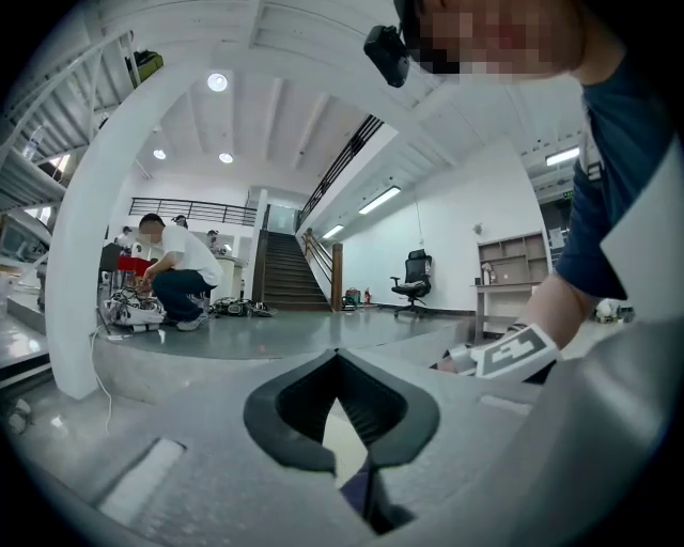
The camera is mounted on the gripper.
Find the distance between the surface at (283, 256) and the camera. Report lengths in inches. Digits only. 174.2
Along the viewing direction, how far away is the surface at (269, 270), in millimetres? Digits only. 3480
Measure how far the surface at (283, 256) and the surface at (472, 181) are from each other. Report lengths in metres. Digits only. 4.563
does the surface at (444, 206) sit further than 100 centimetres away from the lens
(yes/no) yes
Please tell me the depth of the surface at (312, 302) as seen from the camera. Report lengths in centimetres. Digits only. 293.4
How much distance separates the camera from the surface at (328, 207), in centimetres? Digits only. 371.0
